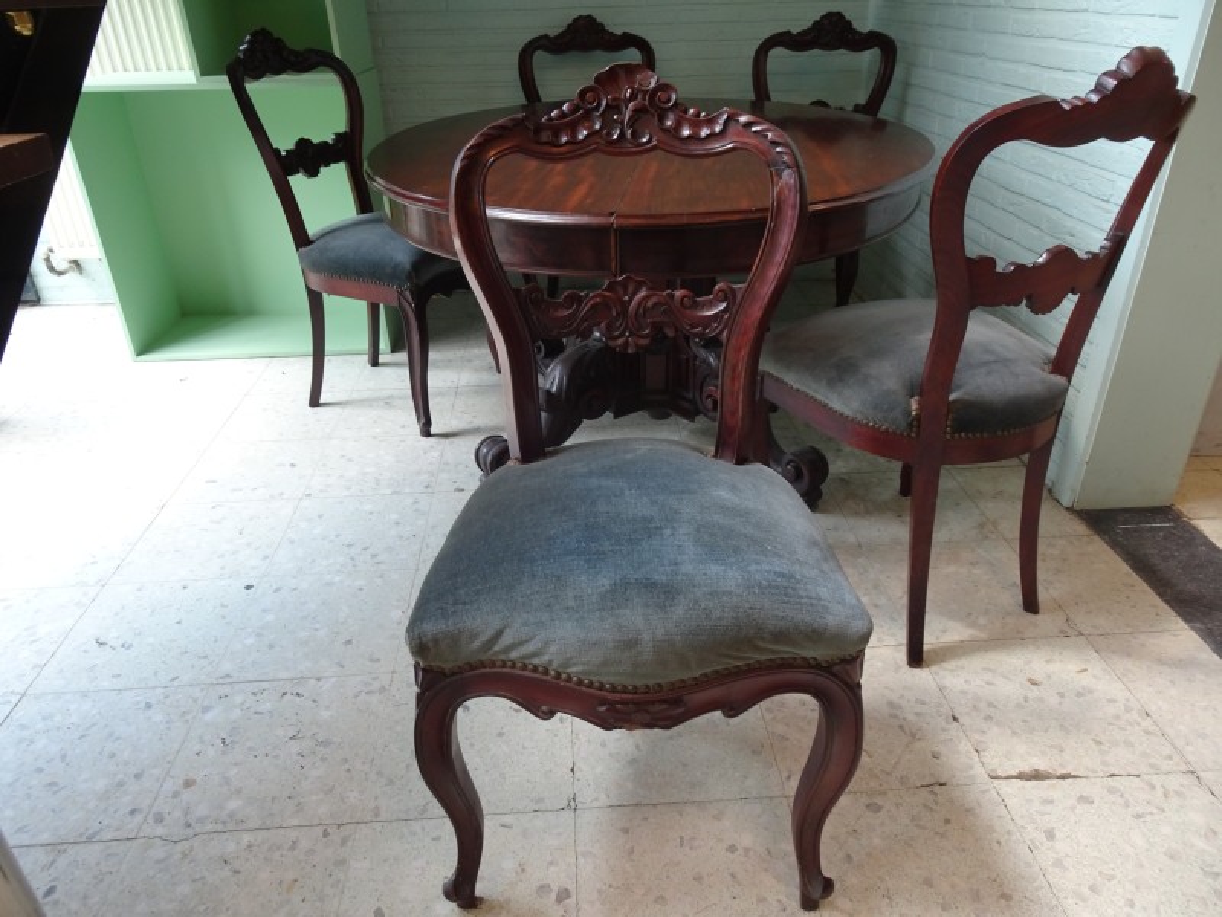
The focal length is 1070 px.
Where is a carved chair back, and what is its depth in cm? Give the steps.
Position in the image: (1060, 265)
Edge pixels: (923, 433), (1155, 48)
Size in pixels = √((1155 − 923)² + (433 − 48)²) = 449 px
Actual size ≈ 61.2 cm
Distance = focal length × actual size ÷ size in pixels = 1070 × 61.2 ÷ 449 = 145.8 cm
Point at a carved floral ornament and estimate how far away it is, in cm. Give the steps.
Position in the image: (631, 312)
Edge pixels: (526, 312), (732, 312)
Size in pixels = 732 − 526 = 206 px
Actual size ≈ 27.7 cm
Distance = focal length × actual size ÷ size in pixels = 1070 × 27.7 ÷ 206 = 143.9 cm
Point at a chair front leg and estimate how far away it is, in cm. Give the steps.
Position in the image: (827, 772)
Edge pixels: (802, 907), (848, 662)
Size in pixels = √((848 − 802)² + (907 − 662)²) = 249 px
Actual size ≈ 30.3 cm
Distance = focal length × actual size ÷ size in pixels = 1070 × 30.3 ÷ 249 = 130.2 cm
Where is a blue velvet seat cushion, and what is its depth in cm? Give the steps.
Position in the image: (633, 572)
Edge pixels: (426, 576), (839, 567)
Size in pixels = √((839 − 426)² + (576 − 567)²) = 413 px
Actual size ≈ 47.7 cm
Distance = focal length × actual size ÷ size in pixels = 1070 × 47.7 ÷ 413 = 123.6 cm
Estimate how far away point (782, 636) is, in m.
1.201
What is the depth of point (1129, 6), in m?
1.926
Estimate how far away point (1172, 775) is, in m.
1.551
